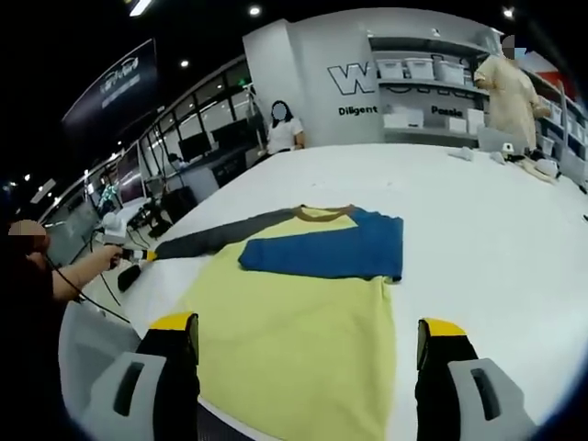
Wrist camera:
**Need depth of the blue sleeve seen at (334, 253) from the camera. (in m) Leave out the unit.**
0.315

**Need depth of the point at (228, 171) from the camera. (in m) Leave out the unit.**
2.196

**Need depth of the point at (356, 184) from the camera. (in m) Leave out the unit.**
0.543

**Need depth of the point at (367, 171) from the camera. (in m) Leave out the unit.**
0.616

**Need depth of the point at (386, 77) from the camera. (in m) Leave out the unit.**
1.404

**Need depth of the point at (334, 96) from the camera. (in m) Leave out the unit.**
2.149

